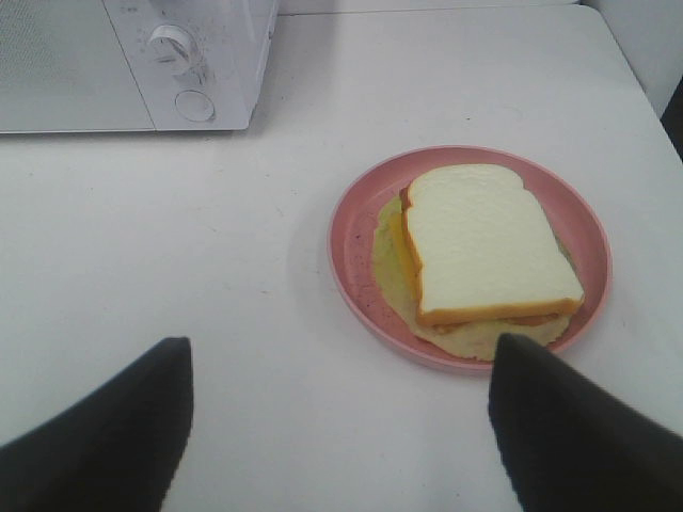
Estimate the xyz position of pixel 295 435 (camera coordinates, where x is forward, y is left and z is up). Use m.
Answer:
(0.349, 0.030, -0.131)

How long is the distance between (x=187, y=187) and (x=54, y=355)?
183 millimetres

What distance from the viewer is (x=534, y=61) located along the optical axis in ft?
1.969

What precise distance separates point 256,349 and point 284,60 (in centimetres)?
37.3

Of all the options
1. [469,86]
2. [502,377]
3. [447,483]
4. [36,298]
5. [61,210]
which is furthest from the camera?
[469,86]

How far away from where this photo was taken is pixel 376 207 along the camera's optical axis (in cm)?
45.3

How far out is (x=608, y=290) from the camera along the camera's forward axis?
1.226ft

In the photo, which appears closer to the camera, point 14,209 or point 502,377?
point 502,377

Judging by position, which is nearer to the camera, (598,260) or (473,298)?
(473,298)

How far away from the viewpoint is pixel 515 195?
1.324 ft

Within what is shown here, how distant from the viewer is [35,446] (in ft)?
0.245

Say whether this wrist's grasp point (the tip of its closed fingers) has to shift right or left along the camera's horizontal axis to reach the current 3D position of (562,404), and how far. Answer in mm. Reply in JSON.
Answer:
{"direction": "right", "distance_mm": 36}

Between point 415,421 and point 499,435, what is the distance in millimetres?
247

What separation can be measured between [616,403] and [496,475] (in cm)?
27.0

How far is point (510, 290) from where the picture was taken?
0.353 m

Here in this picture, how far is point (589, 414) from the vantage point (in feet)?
0.275

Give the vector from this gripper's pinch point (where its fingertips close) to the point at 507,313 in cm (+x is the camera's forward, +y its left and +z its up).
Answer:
(22.9, -10.8, -1.9)

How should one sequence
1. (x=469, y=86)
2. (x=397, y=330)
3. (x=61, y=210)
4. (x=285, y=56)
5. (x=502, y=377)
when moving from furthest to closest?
(x=285, y=56), (x=469, y=86), (x=61, y=210), (x=397, y=330), (x=502, y=377)

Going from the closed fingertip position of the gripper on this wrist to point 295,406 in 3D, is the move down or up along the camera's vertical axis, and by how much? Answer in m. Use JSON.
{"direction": "down", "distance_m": 0.085}

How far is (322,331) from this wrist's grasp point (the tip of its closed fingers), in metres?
0.280

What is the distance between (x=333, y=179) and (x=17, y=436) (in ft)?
1.025

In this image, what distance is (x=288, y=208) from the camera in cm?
47.7

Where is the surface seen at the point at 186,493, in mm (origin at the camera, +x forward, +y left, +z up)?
(331, 95, -159)

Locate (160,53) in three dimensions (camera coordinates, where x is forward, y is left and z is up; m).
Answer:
(0.440, 0.148, 0.149)

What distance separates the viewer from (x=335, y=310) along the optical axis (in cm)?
40.7

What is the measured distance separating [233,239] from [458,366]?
0.218m
